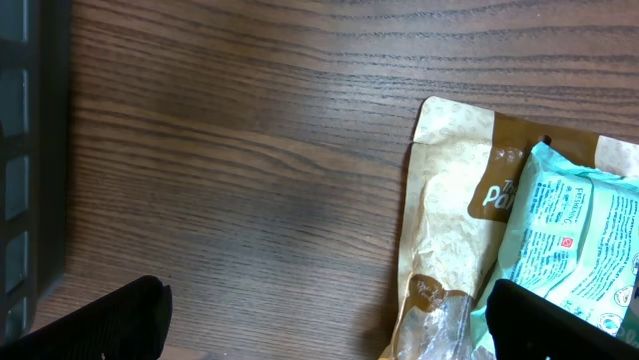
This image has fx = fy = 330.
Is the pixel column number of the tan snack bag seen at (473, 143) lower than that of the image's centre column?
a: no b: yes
a
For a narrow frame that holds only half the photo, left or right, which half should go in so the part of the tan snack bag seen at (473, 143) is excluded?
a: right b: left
b
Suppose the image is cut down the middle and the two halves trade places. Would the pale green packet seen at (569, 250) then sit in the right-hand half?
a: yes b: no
b
